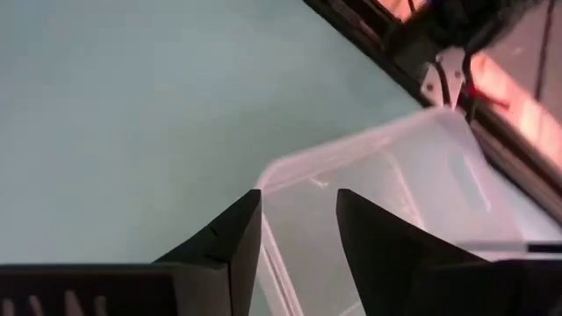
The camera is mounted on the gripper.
Q1. Please tell me whether pixel (421,72) or pixel (501,137) is farther from the camera.
A1. pixel (501,137)

Q2. Estimate how far from the lens pixel (232,60) is. Measure in cm.
A2. 25.3

Q3. What's the camera depth reading for pixel (308,46) in cm?
A3. 29.2

Q4. How far does pixel (18,118) lie from the point of view of this shot in cm?
A4. 18.1

Q5. Depth comparison between pixel (303,169) and pixel (315,17): which is farther?
A5. pixel (315,17)

